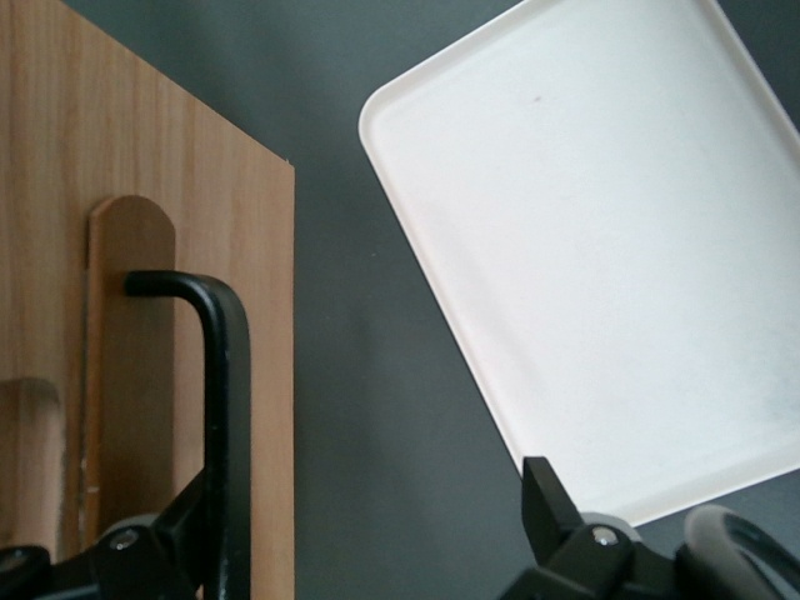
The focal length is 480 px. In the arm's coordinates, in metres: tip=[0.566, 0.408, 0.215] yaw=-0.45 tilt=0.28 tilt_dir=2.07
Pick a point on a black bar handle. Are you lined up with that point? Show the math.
Black bar handle: at (223, 413)
Where the gripper would land: (464, 375)
Offset right in the image ≈ -0.027 m
Offset up in the image ≈ 0.024 m (measured parallel to the ground, though from here the point appears below the landing spot)
Image right, in the arm's axes = (cos(yaw), sin(yaw)) = (cos(-0.45), sin(-0.45)) = (0.900, -0.435)
Image up, in the arm's axes = (-sin(yaw), cos(yaw)) = (0.435, 0.900)
Move = offset right × image right + offset up × image up = -0.027 × (0.900, -0.435) + 0.024 × (0.435, 0.900) = (-0.014, 0.033) m
Goal = tip + move = (0.566, 0.408) + (-0.014, 0.033) = (0.552, 0.441) m
Length of the move = √((-0.014)² + 0.033²) = 0.036 m
Lined up (within 0.02 m)? 0.036 ≥ 0.02, so no
